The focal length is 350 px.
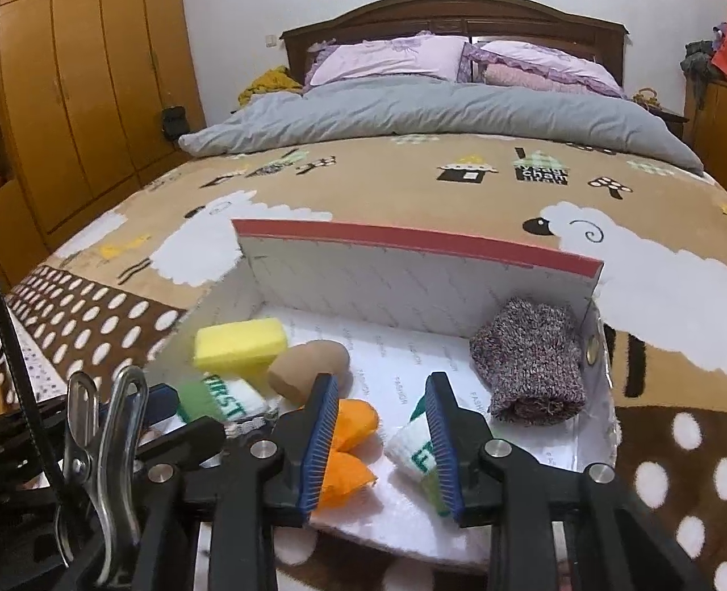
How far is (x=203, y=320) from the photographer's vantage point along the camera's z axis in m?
0.260

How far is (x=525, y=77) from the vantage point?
1092 millimetres

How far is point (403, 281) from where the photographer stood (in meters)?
0.245

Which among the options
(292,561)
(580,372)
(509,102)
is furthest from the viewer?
(509,102)

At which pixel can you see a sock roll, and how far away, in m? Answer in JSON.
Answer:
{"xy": [412, 448], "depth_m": 0.155}

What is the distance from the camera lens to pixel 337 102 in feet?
3.265

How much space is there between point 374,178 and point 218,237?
0.280 metres

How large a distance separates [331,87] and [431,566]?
1554mm

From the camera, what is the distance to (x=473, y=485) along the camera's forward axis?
0.226 feet

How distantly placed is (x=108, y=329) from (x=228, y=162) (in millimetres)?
771

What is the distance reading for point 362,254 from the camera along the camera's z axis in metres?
0.243

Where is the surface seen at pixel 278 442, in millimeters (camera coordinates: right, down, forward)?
(-22, 37, 82)

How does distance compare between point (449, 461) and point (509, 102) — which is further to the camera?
point (509, 102)

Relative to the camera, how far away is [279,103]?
3.999ft

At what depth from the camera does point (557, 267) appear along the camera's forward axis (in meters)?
0.182

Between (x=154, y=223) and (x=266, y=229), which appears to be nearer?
(x=266, y=229)

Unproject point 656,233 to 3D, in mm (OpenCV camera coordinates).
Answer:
(392, -84, 342)

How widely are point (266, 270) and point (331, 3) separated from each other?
224.6 cm

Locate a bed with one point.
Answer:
[695, 298]
